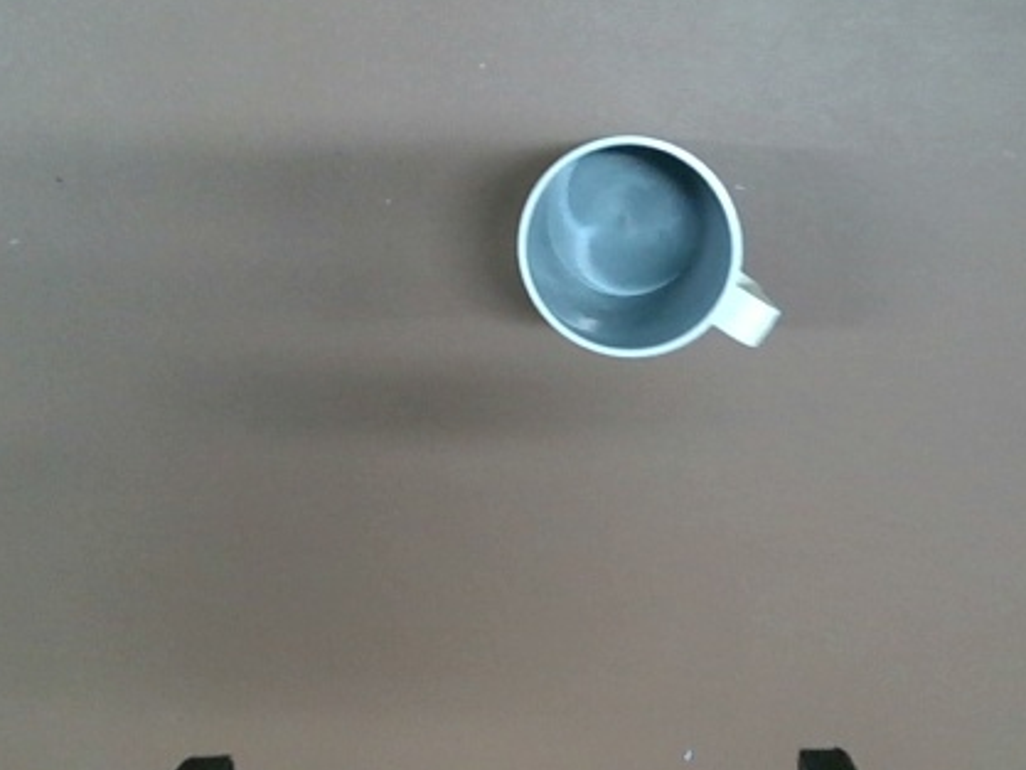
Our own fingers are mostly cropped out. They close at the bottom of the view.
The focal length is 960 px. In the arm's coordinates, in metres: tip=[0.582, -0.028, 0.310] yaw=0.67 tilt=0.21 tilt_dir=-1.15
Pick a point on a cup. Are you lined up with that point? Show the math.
Cup: at (631, 232)
Where the gripper would land: (587, 344)
Gap right in the image ≈ 0.020 m
Gap up in the image ≈ 0.053 m
Image right, in the arm's axes = (cos(yaw), sin(yaw)) = (cos(0.67), sin(0.67)) = (0.784, 0.621)
Image up, in the arm's axes = (-sin(yaw), cos(yaw)) = (-0.621, 0.784)
Move = gap right * image right + gap up * image up = 0.020 * (0.784, 0.621) + 0.053 * (-0.621, 0.784) = (-0.017, 0.054) m
New position = tip + move = (0.582, -0.028) + (-0.017, 0.054) = (0.565, 0.026) m
Length of the move = sqrt((-0.017)^2 + 0.054^2) = 0.057 m
Lined up (within 0.02 m)? 0.057 >= 0.02, so no
